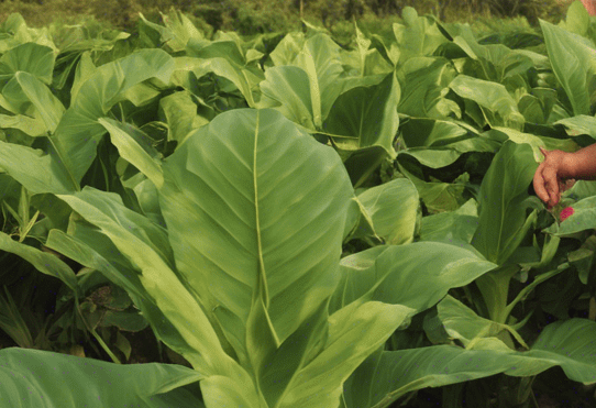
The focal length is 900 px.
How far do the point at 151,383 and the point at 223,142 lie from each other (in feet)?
1.23

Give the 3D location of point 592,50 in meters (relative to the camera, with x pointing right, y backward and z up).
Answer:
(0.93, -2.76, 0.49)

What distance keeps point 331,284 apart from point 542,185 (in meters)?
0.83

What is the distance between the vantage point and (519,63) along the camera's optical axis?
356 centimetres

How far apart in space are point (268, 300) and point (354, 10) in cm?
3055

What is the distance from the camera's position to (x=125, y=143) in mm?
1629

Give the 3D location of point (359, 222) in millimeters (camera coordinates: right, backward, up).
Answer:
(130, -1902, -39)

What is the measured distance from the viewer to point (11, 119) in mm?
2494

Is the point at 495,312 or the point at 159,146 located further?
the point at 159,146

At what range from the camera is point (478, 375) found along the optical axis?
4.34 feet

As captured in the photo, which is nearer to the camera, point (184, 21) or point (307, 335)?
point (307, 335)

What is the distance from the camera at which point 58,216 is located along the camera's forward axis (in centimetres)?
222

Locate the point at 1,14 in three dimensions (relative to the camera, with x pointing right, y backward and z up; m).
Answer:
(-13.77, -44.04, 8.92)

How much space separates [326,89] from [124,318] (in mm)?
989

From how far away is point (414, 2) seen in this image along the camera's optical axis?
35.5 meters

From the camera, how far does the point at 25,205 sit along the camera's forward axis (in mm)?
2341

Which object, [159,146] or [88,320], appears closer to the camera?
[88,320]

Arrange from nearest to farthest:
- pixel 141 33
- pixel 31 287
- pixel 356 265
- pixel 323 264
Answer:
pixel 323 264 → pixel 356 265 → pixel 31 287 → pixel 141 33

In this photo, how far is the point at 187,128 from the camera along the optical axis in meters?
2.47

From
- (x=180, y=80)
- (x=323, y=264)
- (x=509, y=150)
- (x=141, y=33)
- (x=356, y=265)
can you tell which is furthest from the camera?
(x=141, y=33)

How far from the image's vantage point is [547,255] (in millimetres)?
2026

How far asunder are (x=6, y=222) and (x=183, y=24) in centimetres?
281

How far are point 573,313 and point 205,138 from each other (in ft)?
5.09
